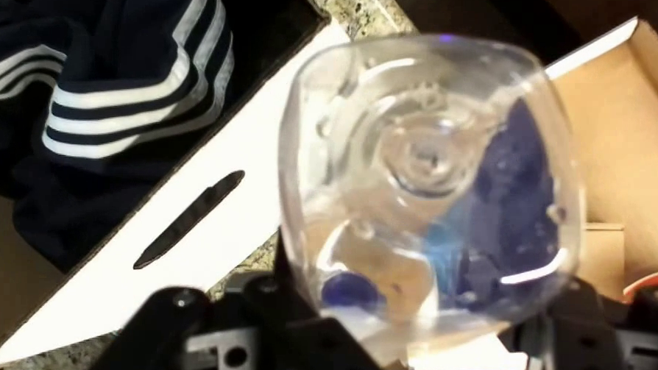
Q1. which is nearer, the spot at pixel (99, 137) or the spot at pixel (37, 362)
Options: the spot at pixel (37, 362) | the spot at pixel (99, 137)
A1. the spot at pixel (99, 137)

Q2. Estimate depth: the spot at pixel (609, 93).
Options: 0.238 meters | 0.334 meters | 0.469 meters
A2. 0.469 meters

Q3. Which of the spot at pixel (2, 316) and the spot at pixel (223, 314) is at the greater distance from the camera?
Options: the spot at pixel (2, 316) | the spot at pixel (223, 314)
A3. the spot at pixel (2, 316)

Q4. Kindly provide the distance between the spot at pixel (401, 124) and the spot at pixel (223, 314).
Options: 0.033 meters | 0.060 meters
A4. 0.060 meters

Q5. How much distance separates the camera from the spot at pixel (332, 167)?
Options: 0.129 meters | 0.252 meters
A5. 0.129 meters

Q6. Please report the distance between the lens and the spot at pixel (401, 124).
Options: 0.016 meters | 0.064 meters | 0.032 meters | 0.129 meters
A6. 0.129 meters

